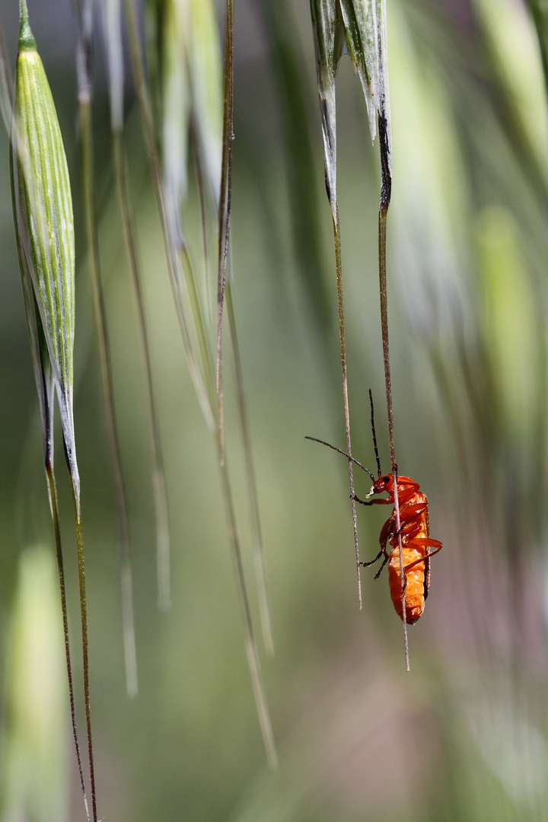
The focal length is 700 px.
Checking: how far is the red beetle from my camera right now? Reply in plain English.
Seen from the camera, the red beetle lies at a depth of 1.8 in.
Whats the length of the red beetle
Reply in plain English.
Tip to tip, the red beetle measures about 0.6 in.
